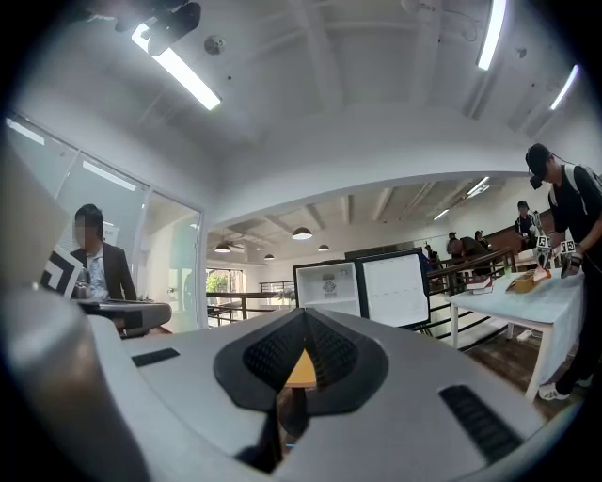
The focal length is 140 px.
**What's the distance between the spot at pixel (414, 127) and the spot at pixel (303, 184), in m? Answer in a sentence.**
The 3D distance between the spot at pixel (414, 127) and the spot at pixel (303, 184) comes to 1.98 m.

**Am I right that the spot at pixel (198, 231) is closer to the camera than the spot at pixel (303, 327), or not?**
No.

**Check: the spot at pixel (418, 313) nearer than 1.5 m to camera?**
Yes.

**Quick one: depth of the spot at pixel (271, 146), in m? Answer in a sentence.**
Along the camera's viewing axis, the spot at pixel (271, 146) is 2.21 m out.

